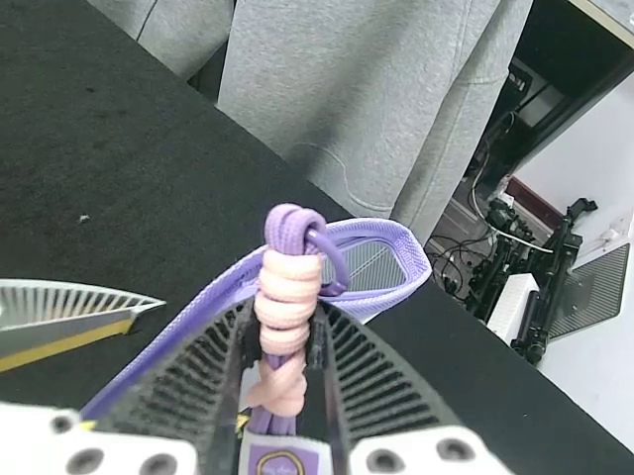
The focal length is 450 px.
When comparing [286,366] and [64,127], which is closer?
[286,366]

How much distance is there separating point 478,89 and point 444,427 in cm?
50.1

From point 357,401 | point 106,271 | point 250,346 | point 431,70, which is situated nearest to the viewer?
point 357,401

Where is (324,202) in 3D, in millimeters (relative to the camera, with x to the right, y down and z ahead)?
(13, -30, 463)

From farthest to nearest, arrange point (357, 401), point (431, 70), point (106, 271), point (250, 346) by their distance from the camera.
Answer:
point (431, 70)
point (106, 271)
point (250, 346)
point (357, 401)

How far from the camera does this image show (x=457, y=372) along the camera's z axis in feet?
1.353

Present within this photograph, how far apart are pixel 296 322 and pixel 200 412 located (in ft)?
0.117

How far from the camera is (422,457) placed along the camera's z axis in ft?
0.245

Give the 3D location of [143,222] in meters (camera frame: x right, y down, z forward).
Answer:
(-0.146, -0.008, 0.391)

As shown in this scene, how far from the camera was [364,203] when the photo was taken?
60.6cm

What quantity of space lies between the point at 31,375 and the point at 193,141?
0.248 meters

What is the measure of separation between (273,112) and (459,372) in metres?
0.381

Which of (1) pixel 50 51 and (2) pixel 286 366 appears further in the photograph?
(1) pixel 50 51

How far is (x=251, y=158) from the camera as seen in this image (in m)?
0.461

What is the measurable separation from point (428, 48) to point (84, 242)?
0.401 m

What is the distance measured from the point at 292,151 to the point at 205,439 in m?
0.571

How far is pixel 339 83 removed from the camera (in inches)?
22.11

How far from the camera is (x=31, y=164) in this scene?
0.387 m

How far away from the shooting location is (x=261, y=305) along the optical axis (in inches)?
4.70

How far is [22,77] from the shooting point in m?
0.428

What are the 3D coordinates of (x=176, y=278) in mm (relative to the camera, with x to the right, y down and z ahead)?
(-113, 40, 376)

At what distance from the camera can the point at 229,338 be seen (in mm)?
113

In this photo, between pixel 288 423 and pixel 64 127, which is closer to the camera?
pixel 288 423
